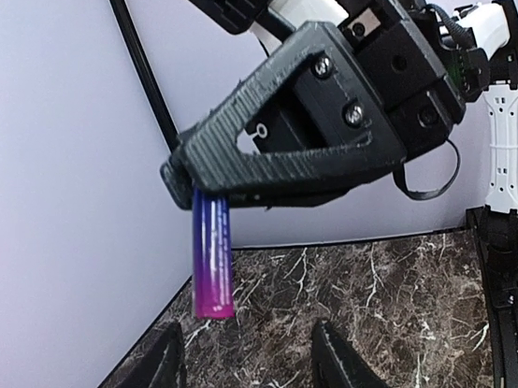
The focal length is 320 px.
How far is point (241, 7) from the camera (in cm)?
13.6
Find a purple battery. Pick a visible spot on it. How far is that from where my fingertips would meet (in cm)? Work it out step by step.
Where the fingertips would meet: at (249, 334), depth ≈ 9.2 cm
Purple battery: at (213, 262), depth ≈ 7.7 cm
Forward = object depth - fingertip depth = 7.7 - 9.2 = -1.5 cm
Right of the fingertips ≈ -1.0 cm
Down from the fingertips ≈ -3.0 cm
Straight-line distance = sqrt(forward^2 + right^2 + down^2) = sqrt((-1.5)^2 + (-1.0)^2 + (-3.0)^2) = 3.5 cm
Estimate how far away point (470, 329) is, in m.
0.371
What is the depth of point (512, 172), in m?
0.352
